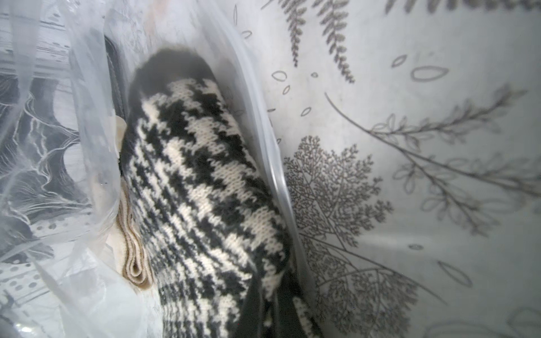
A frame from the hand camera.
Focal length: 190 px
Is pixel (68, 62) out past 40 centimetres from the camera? Yep.
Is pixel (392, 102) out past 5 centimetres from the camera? Yep.
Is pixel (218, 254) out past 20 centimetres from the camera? Nope.
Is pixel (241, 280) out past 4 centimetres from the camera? Yep.
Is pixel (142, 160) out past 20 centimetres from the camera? Nope.
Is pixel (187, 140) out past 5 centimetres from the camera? Yep.
